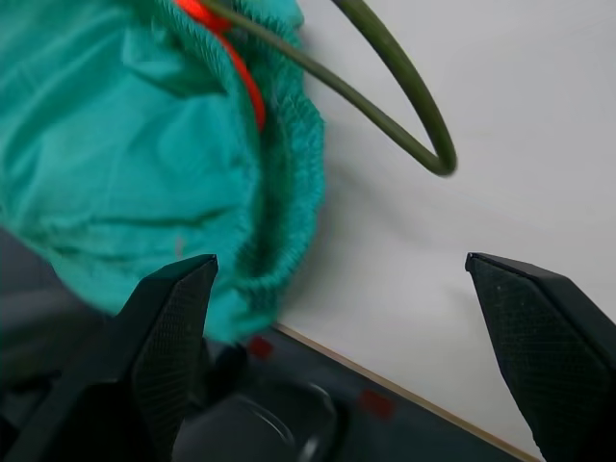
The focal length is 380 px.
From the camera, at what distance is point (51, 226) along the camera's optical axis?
0.663 feet

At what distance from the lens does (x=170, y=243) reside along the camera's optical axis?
0.607ft

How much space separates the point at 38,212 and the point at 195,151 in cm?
10.0

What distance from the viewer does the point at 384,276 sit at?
162 mm

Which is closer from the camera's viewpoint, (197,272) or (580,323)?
(580,323)

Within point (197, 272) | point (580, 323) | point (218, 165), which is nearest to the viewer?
point (580, 323)

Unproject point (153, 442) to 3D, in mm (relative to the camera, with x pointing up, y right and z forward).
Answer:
(-35, -25, 62)

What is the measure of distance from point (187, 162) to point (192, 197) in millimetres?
19

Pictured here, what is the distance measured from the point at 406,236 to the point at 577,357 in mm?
99

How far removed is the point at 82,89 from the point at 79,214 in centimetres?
7.6

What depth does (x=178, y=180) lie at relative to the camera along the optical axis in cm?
18.4

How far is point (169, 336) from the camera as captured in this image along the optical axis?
0.070 metres

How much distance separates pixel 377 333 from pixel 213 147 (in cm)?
11.4

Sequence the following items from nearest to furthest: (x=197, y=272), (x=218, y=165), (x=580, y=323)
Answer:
(x=580, y=323), (x=197, y=272), (x=218, y=165)

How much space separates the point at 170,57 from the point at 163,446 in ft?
0.627

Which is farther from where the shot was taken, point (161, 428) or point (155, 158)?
point (155, 158)

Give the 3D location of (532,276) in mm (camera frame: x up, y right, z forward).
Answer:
(-9, 47, 76)

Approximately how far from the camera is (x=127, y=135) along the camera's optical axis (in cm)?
19.7

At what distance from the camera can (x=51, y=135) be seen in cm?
21.2

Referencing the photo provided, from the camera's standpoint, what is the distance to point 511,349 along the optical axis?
81 millimetres

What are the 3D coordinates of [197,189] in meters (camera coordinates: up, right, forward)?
(0.020, -0.050, 0.180)

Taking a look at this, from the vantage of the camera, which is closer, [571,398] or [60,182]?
[571,398]

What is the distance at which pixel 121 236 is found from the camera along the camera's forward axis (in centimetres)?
19.1
